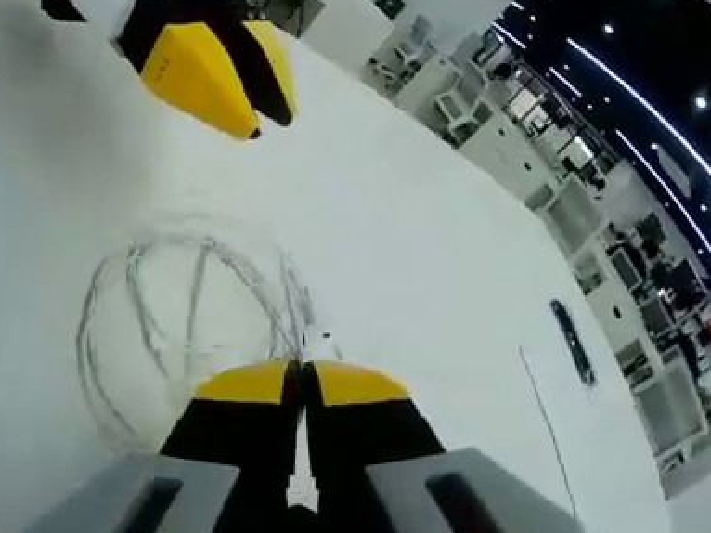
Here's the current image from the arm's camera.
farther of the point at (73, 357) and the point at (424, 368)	the point at (424, 368)
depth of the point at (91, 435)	10.4cm
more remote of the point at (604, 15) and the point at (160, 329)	the point at (604, 15)
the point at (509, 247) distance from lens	61.5cm
